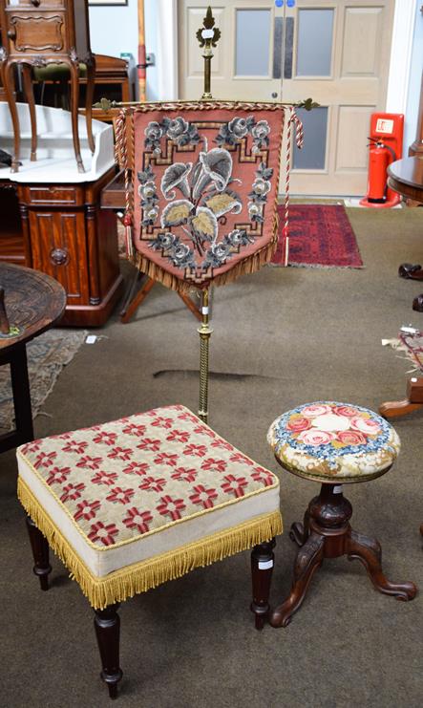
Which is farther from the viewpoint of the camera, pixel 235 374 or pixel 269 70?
pixel 269 70

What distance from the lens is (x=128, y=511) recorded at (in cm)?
168

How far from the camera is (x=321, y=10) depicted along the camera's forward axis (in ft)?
20.7

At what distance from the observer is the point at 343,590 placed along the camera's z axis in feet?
6.97

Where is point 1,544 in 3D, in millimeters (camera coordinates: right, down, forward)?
(-639, 578, 2328)

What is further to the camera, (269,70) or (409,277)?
(269,70)

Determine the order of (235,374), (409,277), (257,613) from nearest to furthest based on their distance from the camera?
(257,613), (235,374), (409,277)

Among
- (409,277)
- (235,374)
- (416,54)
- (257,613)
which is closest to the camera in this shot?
(257,613)

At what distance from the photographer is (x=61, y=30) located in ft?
11.7

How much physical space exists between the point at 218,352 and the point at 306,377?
49 cm

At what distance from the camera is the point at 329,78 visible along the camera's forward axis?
6.52 meters

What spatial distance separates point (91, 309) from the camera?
12.7ft

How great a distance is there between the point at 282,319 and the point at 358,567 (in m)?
2.02

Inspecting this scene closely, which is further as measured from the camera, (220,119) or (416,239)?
(416,239)

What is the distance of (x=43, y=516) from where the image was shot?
1877 millimetres

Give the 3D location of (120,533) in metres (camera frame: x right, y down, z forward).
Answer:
(-0.19, 0.38, 1.63)

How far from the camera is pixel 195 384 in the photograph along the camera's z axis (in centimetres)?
333

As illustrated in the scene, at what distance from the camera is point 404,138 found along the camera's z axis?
6578 millimetres

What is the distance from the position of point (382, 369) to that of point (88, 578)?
2154 millimetres

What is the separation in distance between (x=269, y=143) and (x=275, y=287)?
246 cm

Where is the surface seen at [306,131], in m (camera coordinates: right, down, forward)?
(0.84, -1.95, 6.71)

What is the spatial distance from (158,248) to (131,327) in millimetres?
1796

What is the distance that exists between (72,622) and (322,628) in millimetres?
656
